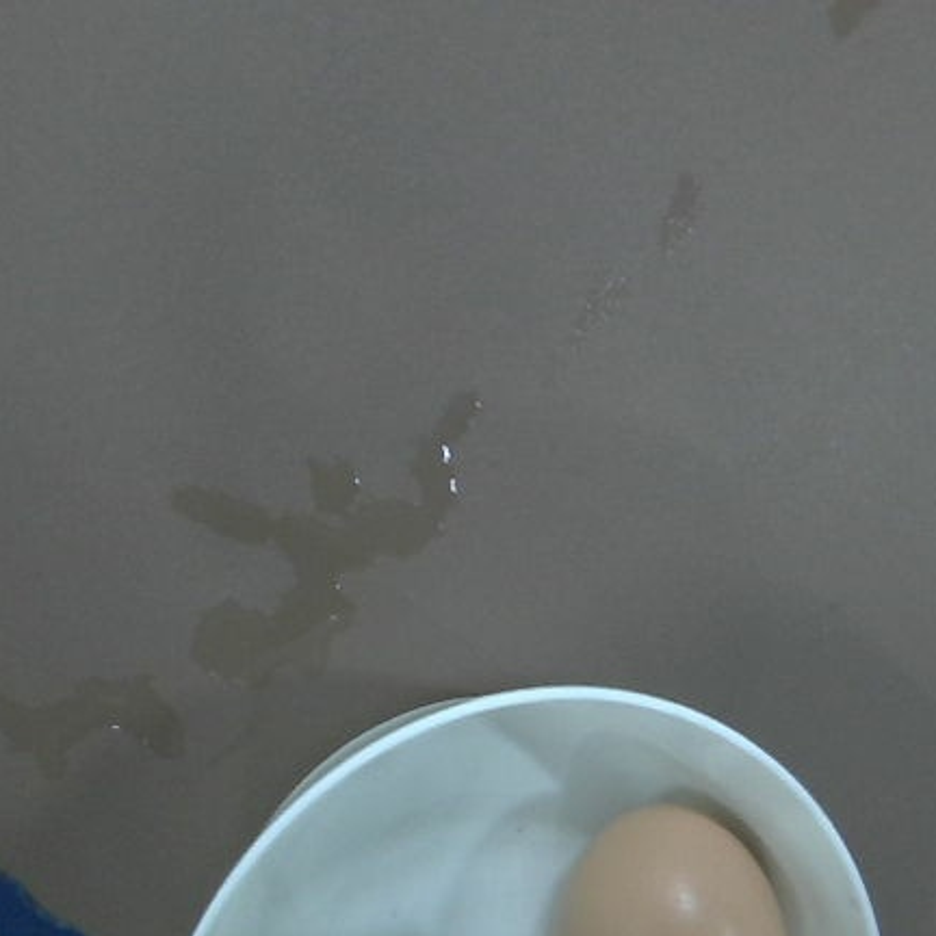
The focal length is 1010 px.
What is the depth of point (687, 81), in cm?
20.2
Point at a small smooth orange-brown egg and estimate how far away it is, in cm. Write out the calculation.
Pixel: (670, 921)
Endpoints: (560, 921), (783, 921)
Span in the image = 783 − 560 = 223 px
Real span ≈ 4.0 cm
Distance = focal length × real span / span in the image = 1010 × 4.0 / 223 = 18.1 cm
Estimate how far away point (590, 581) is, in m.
0.203
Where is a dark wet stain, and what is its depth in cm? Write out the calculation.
Pixel: (44, 731)
Endpoints: (3, 732), (180, 720)
Span in the image = √((180 − 3)² + (732 − 720)²) = 177 px
Real span ≈ 3.0 cm
Distance = focal length × real span / span in the image = 1010 × 3.0 / 177 = 17.1 cm
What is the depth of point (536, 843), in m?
0.201
